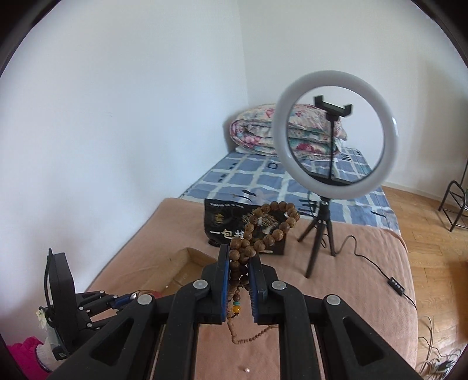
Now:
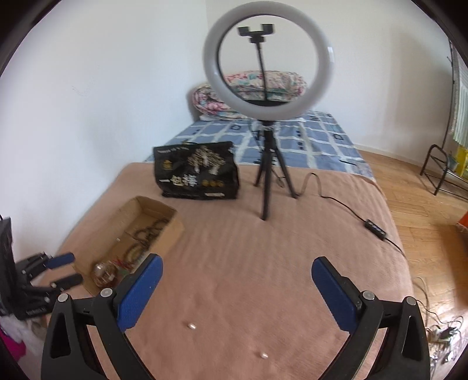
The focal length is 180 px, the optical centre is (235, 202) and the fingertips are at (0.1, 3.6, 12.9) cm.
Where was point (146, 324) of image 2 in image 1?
[204, 368]
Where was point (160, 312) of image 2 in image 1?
[217, 359]
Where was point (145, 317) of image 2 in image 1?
[203, 362]
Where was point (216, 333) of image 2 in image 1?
[266, 374]
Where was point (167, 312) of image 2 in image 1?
[224, 358]
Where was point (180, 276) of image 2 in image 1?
[234, 328]
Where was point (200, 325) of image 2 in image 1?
[253, 369]
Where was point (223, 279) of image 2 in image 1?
[273, 331]
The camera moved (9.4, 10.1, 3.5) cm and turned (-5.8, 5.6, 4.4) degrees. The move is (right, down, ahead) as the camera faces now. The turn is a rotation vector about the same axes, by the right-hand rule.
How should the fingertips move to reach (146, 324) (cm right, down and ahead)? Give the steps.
Match in image 1: (204, 368)
Lens distortion: too large to triangulate
Depth by eye ≈ 24.1 cm
Right of the camera ≈ -16.1 cm
Down from the camera ≈ 21.9 cm
From the fingertips = (right, down, depth) - fingertips = (-16.1, 21.9, 24.1) - (0.1, 3.6, 12.9) = (-16.2, 18.3, 11.2) cm
Between the fingers? no
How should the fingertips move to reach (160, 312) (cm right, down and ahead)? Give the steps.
Match in image 1: (217, 359)
Lens distortion: too large to triangulate
Depth by eye ≈ 26.0 cm
Right of the camera ≈ -13.5 cm
Down from the camera ≈ 19.9 cm
From the fingertips = (right, down, depth) - fingertips = (-13.5, 19.9, 26.0) - (0.1, 3.6, 12.9) = (-13.6, 16.3, 13.1) cm
Between the fingers? no
